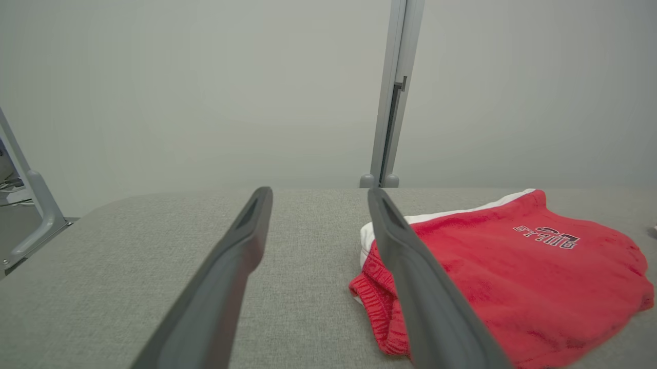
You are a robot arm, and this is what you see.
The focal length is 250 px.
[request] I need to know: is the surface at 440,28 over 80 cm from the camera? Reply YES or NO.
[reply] NO
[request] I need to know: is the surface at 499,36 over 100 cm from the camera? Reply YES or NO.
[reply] NO
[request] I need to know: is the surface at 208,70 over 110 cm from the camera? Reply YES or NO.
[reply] NO
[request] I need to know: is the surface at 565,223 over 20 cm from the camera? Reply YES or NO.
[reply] YES
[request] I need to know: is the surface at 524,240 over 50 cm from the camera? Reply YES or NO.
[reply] NO
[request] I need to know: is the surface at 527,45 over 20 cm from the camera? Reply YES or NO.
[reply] YES
